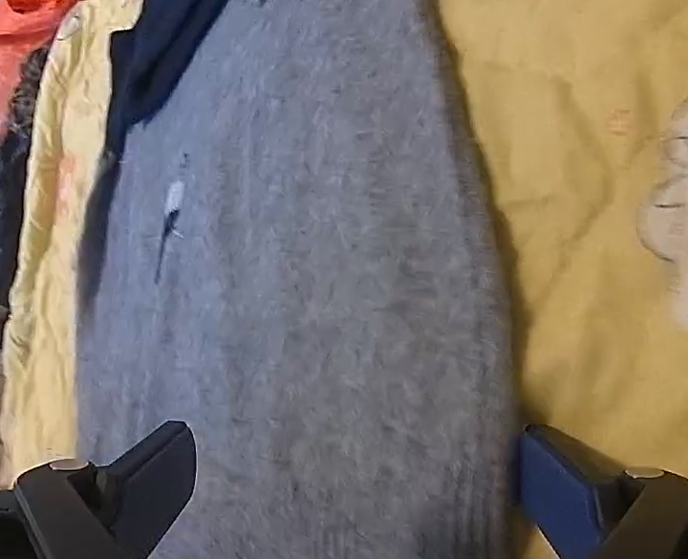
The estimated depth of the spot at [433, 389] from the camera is 18 centimeters.
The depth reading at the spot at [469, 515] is 16 centimeters.
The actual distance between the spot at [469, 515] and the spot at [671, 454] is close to 5 centimeters.
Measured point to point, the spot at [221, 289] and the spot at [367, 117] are 12 centimeters apart.
